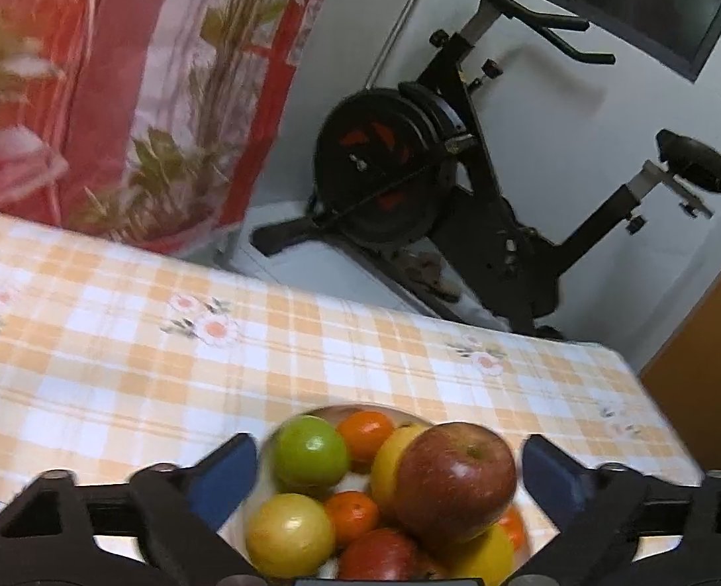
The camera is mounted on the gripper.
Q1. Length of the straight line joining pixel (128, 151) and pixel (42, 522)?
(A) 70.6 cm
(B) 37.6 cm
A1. (A) 70.6 cm

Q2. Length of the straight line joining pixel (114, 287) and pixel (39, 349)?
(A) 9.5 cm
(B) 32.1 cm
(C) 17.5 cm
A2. (A) 9.5 cm

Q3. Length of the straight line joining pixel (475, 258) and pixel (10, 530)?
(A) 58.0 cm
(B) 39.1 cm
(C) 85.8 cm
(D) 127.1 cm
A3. (D) 127.1 cm

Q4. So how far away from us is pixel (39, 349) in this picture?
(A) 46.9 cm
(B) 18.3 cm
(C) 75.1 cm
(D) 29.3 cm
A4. (D) 29.3 cm

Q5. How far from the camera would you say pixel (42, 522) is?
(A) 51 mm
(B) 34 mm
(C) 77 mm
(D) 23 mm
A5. (C) 77 mm

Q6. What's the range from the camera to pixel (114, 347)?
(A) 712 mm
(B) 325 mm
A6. (B) 325 mm

